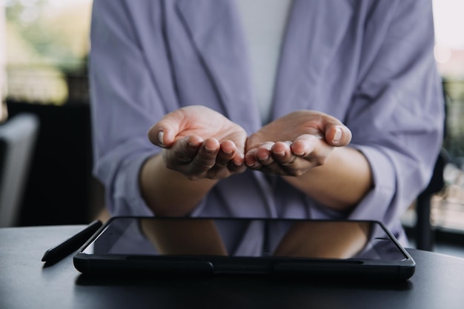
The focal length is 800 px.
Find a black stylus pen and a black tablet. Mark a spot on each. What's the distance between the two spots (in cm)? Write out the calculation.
Black stylus pen: pixel (71, 244), depth ≈ 59.9 cm
Black tablet: pixel (242, 250), depth ≈ 58.3 cm
Difference in the image plane ≈ 12.8 cm
Depth difference = 59.9 - 58.3 = 1.6 cm
Straight-line distance = √(difference in the image plane² + depth difference²) = √(12.8² + 1.6²) = 12.9 cm
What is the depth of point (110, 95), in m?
0.884
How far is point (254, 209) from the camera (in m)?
0.834
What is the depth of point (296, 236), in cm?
62.6
